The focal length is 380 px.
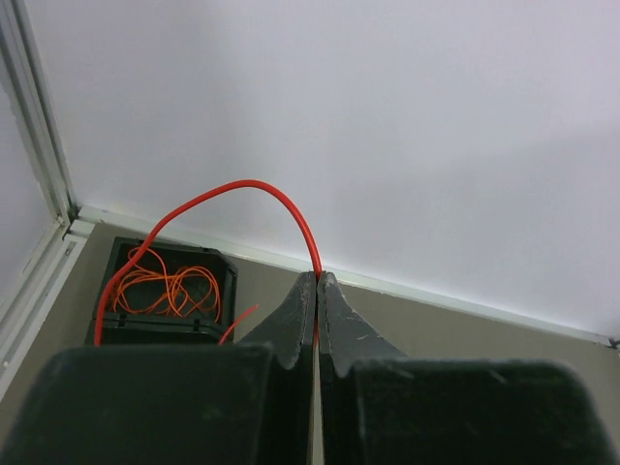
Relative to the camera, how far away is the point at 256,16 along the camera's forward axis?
1.238ft

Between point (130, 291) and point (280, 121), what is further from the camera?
point (130, 291)

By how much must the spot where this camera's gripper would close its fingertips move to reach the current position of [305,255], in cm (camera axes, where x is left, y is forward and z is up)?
(1.8, 54.9, -2.2)

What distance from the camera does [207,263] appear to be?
0.571m

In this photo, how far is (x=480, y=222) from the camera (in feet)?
1.952

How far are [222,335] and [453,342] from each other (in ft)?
1.454

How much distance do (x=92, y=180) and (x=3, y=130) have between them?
0.504ft

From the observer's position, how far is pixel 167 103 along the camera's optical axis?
1.522 feet

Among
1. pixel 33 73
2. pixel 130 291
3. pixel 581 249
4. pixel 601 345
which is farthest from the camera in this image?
pixel 601 345

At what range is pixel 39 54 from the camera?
42.7 centimetres

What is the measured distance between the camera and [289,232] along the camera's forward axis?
0.651 metres

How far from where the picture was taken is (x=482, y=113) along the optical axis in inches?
17.51

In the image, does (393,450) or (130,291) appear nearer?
(393,450)

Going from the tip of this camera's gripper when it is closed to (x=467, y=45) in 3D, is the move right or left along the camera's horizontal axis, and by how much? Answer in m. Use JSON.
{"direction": "right", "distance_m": 0.155}

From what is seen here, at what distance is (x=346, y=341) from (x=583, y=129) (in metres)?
0.509

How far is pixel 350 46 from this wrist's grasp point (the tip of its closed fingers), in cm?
32.8

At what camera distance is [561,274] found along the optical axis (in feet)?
2.270

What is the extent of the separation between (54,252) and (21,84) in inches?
10.38

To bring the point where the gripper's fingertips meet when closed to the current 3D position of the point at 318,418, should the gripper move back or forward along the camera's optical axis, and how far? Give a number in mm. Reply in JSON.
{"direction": "back", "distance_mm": 68}

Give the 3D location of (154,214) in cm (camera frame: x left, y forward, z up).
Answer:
(27.2, 63.8, 3.1)

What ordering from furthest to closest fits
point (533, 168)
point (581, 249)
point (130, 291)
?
1. point (581, 249)
2. point (130, 291)
3. point (533, 168)

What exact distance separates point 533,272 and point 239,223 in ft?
1.778

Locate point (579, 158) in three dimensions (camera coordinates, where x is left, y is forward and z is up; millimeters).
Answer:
(-343, 485, 97)

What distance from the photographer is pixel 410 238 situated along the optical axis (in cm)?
63.9

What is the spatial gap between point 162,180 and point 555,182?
0.569 meters

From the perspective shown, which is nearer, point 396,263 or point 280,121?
point 280,121

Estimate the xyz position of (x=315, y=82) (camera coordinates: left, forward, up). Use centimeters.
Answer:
(0.0, 42.9, 17.1)
